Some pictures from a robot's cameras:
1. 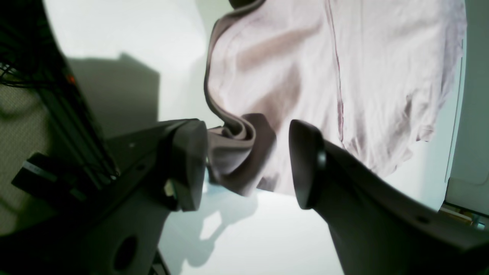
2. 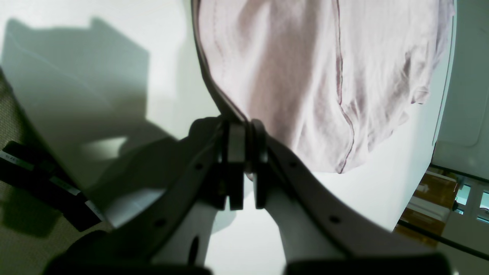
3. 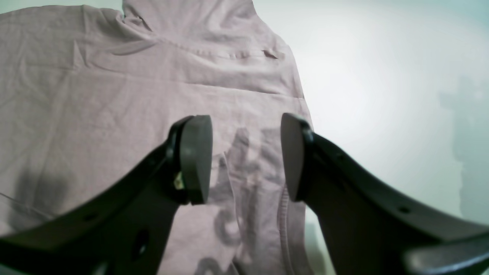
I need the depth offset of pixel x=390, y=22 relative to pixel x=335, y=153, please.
0.245 m
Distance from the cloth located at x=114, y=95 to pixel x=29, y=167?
0.128 m
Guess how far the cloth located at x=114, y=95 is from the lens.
0.264 m
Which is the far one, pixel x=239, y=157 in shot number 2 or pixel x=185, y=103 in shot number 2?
Pixel x=185, y=103 in shot number 2
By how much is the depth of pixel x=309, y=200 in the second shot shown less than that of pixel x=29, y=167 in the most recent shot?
0.179 m
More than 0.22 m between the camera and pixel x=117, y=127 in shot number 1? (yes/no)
No
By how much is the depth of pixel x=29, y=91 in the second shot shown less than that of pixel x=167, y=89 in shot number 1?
0.043 m
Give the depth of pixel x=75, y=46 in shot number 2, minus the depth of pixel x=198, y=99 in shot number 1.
-0.052 m
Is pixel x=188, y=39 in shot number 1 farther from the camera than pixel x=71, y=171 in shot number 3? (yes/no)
No
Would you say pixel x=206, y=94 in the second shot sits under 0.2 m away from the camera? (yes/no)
Yes
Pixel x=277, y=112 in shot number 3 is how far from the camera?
0.282 m
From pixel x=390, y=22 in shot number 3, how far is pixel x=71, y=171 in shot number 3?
0.492 m
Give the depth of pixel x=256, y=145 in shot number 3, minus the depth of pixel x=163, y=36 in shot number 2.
0.175 m
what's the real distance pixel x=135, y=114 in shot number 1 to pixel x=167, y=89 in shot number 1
0.023 m
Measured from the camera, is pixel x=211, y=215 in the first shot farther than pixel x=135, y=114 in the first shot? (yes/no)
Yes
